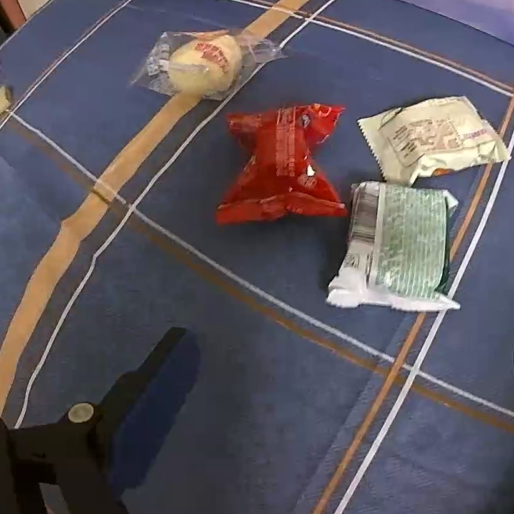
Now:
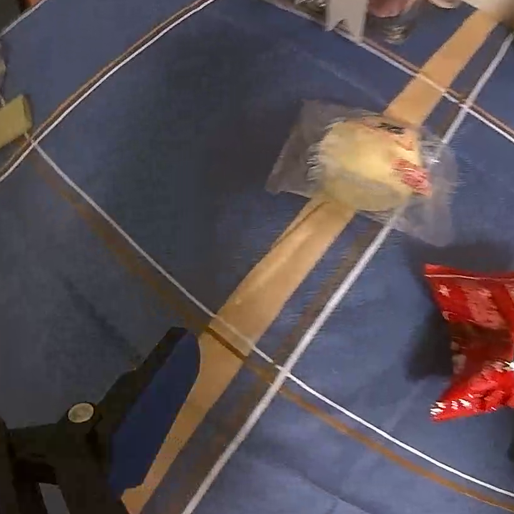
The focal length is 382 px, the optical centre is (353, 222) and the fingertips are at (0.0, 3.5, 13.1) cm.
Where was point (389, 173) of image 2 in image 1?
[200, 56]
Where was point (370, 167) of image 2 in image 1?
[188, 56]
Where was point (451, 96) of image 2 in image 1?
[298, 15]
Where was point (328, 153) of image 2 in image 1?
[162, 56]
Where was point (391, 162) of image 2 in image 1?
[201, 48]
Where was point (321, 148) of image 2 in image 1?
[157, 55]
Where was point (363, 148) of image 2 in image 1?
[183, 45]
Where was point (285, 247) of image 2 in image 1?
[146, 130]
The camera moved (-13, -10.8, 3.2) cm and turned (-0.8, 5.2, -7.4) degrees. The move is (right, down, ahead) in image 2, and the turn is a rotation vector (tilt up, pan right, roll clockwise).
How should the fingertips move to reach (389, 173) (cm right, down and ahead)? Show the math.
In image 1: (200, 56)
Lens distortion: too large to triangulate
Estimated depth ≈ 19.0 cm
Right of the camera = (x − centre x) × depth ÷ focal length = (389 − 353) × 19.0 ÷ 382 = 1.8 cm
Down from the camera = (y − centre y) × depth ÷ focal length = (173 − 222) × 19.0 ÷ 382 = -2.4 cm
From the fingertips = (right, down, depth) − fingertips = (1.8, -2.4, 19.0) − (0.0, 3.5, 13.1) = (1.8, -5.9, 5.9) cm
Between the fingers? no
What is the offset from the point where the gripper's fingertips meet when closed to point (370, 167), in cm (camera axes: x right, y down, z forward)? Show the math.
In image 1: (188, 56)
Lens distortion: too large to triangulate
Estimated depth ≈ 18.9 cm
Right of the camera = (x − centre x) × depth ÷ focal length = (370 − 353) × 18.9 ÷ 382 = 0.8 cm
Down from the camera = (y − centre y) × depth ÷ focal length = (167 − 222) × 18.9 ÷ 382 = -2.7 cm
From the fingertips = (right, down, depth) − fingertips = (0.8, -2.7, 18.9) − (0.0, 3.5, 13.1) = (0.8, -6.2, 5.8) cm
Between the fingers? no
